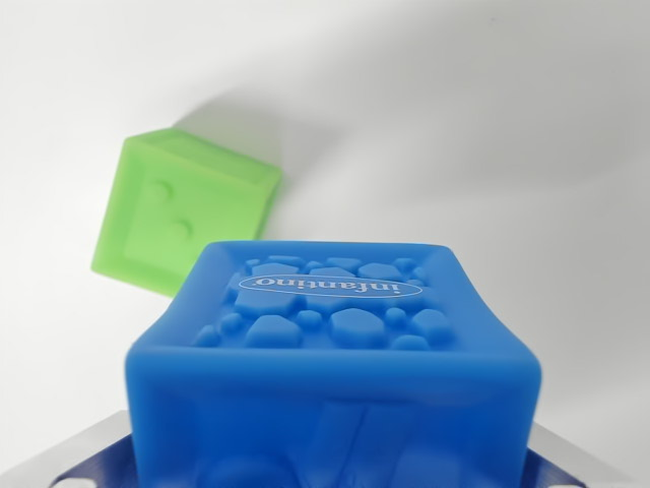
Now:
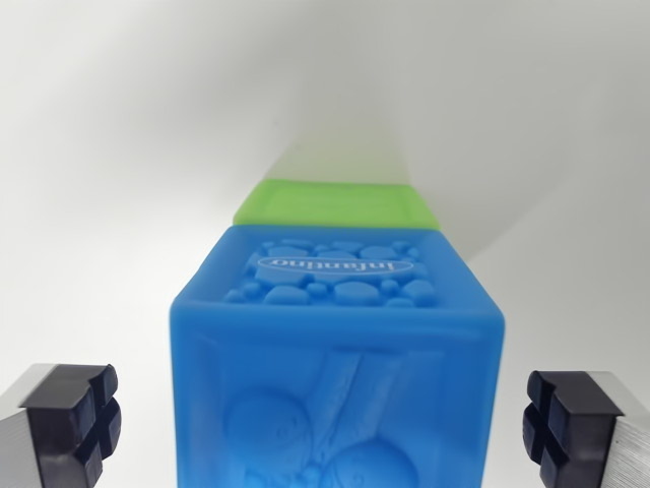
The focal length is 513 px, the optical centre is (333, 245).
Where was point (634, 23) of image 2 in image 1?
[461, 106]
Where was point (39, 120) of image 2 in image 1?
[12, 26]
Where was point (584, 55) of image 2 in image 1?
[422, 117]
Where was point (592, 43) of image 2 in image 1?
[430, 110]
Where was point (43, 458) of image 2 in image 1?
out of view
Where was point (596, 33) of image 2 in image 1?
[434, 104]
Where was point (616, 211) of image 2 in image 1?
[420, 235]
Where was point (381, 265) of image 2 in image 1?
moved
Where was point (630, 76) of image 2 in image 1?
[450, 142]
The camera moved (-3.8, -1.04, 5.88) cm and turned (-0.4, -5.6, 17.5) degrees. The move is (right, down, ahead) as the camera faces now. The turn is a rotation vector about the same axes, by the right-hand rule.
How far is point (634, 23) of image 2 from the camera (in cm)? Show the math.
In image 1: (461, 106)
Lens distortion: small
Without the rotation = (461, 106) rotated by (0.4, 5.6, -17.5) degrees = (465, 58)
Disparity in x = 465 - 634 = -169 px
Pixels from centre = 465 - 333 = 132 px
Depth = (focal length × move right - pixels from centre × move ahead) / disparity = (513 × (-3.8) - 132 × 5.88) / (-169) = (-1949.4 - 776.16) / (-169) = -2725.56 / (-169) = 16.1 cm
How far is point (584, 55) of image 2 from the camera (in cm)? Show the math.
In image 1: (422, 117)
Lens distortion: small
Without the rotation = (422, 117) rotated by (0.4, 5.6, -17.5) degrees = (430, 82)
Disparity in x = 430 - 584 = -154 px
Pixels from centre = 430 - 333 = 97 px
Depth = (focal length × move right - pixels from centre × move ahead) / disparity = (513 × (-3.8) - 97 × 5.88) / (-154) = (-1949.4 - 570.36) / (-154) = -2519.76 / (-154) = 16.4 cm
